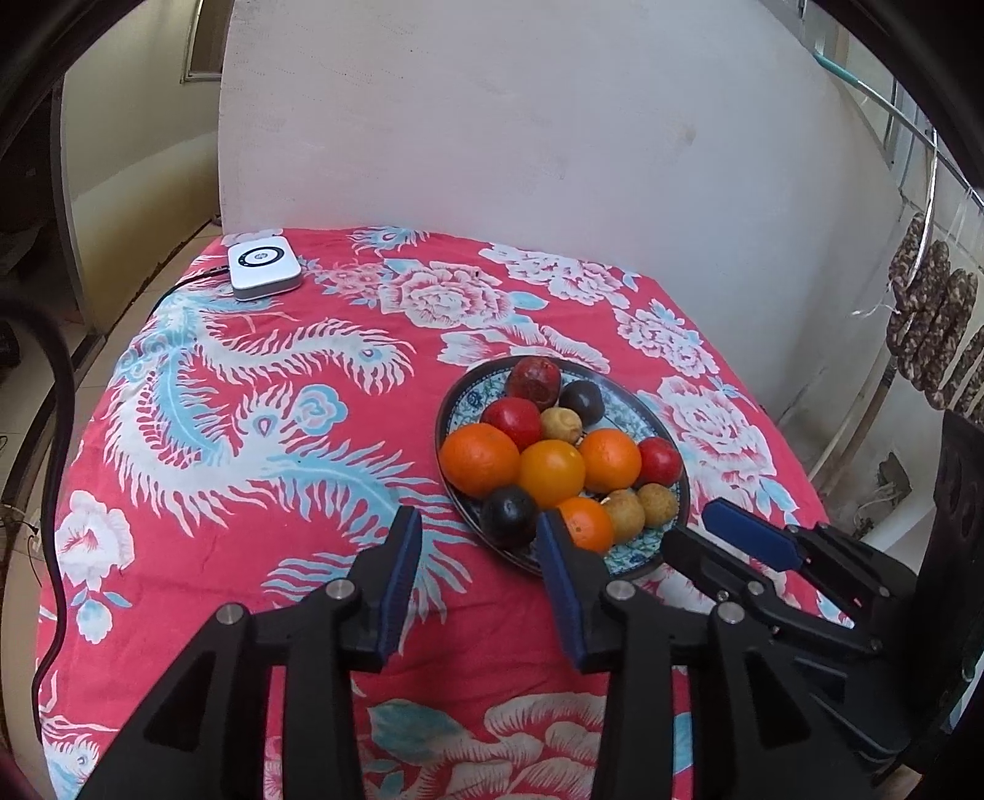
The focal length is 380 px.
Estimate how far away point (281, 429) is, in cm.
17.8
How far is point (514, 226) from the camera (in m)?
0.386
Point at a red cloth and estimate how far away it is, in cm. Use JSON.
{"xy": [257, 440], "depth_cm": 17.0}
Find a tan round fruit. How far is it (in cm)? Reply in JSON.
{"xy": [626, 515], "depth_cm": 15.7}
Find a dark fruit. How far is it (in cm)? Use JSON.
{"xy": [582, 396], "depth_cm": 20.9}
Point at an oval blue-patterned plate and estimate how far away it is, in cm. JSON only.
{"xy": [483, 384], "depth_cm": 21.8}
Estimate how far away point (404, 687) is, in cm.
11.3
